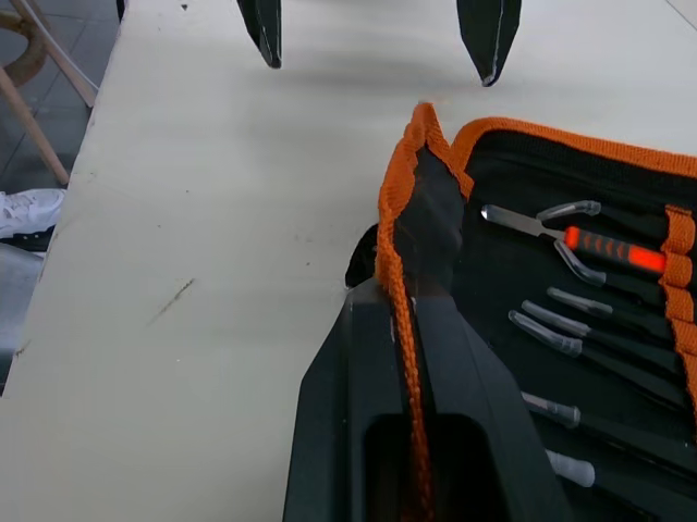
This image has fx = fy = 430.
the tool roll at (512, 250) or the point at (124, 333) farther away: The tool roll at (512, 250)
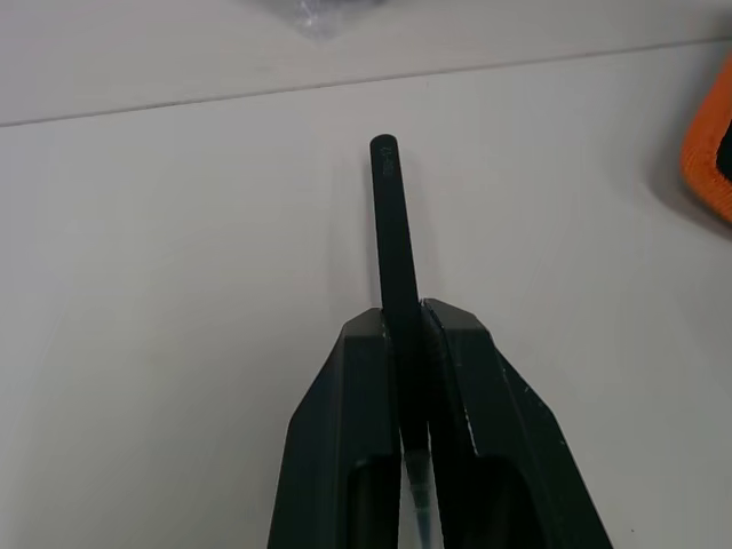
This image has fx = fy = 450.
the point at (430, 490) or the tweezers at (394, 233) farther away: The tweezers at (394, 233)
